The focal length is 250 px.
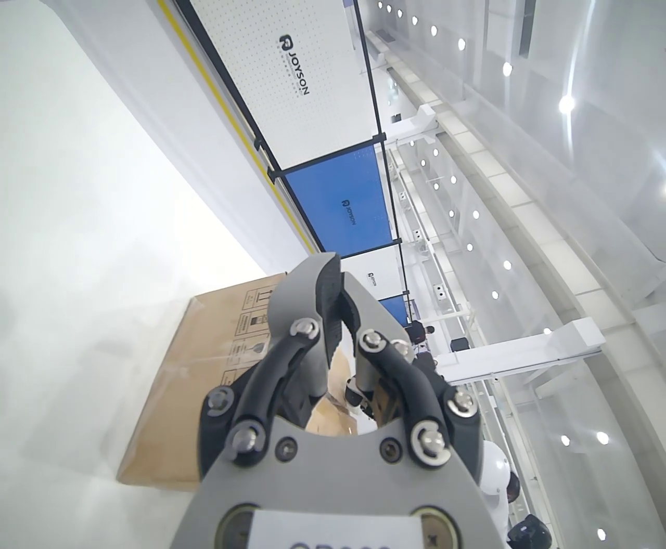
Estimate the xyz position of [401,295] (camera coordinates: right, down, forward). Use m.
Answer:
(1.086, 0.375, 4.387)

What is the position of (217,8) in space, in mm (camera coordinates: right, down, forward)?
(-781, -1688, 1436)

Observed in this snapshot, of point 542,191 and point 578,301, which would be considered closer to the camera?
point 578,301

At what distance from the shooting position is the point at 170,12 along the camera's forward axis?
4.360ft

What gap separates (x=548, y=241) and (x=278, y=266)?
8.388m

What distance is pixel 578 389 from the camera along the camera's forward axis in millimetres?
6423

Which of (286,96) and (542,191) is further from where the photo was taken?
(542,191)

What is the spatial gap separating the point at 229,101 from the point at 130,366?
90.52 inches

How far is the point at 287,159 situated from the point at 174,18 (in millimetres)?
1198

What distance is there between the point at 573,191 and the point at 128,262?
9797mm

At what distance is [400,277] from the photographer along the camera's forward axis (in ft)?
13.002

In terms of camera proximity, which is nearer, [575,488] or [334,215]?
[334,215]

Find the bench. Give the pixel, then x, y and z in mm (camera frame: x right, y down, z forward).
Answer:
(78, 260), at (-274, -15, 244)

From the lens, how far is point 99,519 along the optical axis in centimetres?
19.6

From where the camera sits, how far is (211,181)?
1.437 metres

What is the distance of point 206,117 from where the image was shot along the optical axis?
1521 millimetres

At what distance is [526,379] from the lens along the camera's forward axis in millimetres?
8283

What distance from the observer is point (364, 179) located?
258.7 cm

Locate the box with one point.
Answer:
(208, 354)
